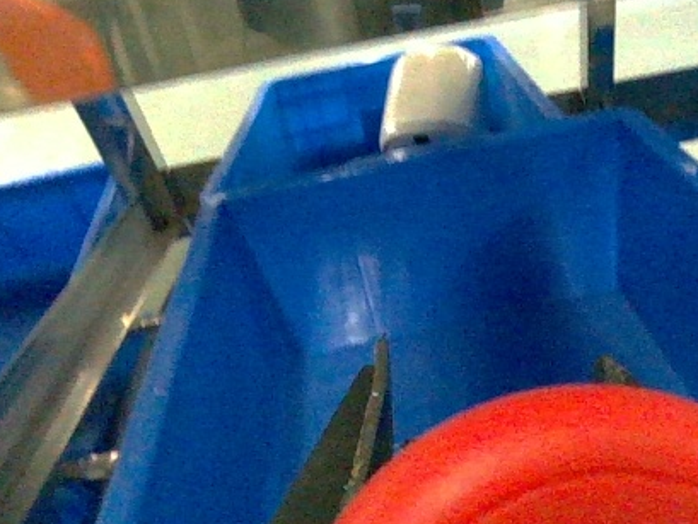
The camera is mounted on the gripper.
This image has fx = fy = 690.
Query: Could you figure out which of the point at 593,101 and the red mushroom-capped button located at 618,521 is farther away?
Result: The point at 593,101
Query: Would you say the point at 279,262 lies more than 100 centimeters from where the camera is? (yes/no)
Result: No
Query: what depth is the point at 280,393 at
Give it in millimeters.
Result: 561 millimeters
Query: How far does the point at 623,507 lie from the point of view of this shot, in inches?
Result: 2.4 inches
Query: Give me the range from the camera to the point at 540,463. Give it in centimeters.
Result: 6.7 centimeters
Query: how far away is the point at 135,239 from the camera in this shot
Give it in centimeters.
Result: 96.1 centimeters
